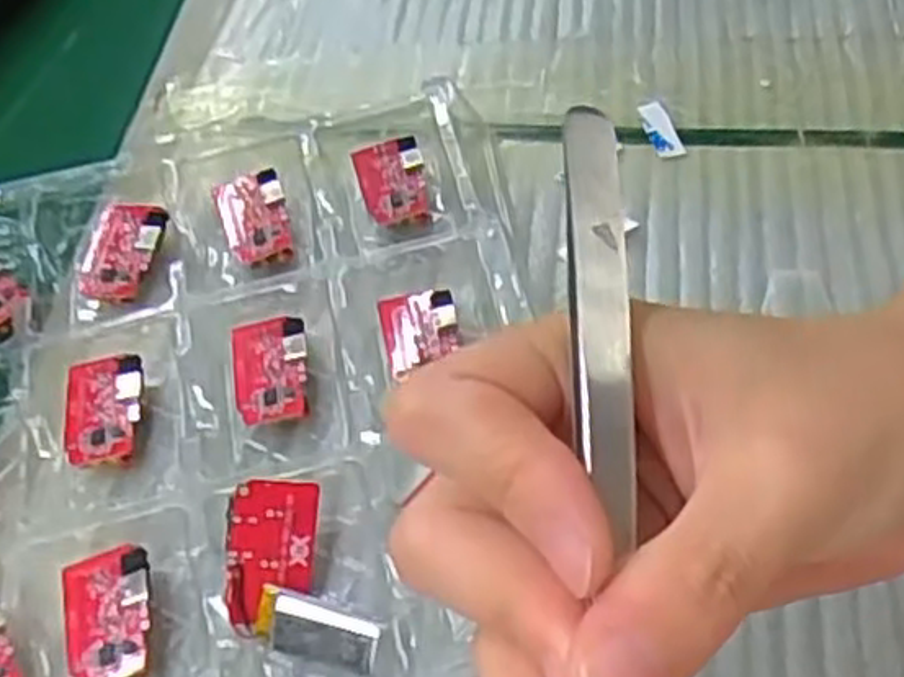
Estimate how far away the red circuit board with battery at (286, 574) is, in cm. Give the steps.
Edges: (254, 479), (338, 669)
Real span ≈ 5.1 cm
Span in pixels = √((338 − 254)² + (669 − 479)²) = 208 px
Focal length ≈ 1070 px
Depth = focal length × real span ÷ span in pixels = 1070 × 5.1 ÷ 208 = 26.2 cm
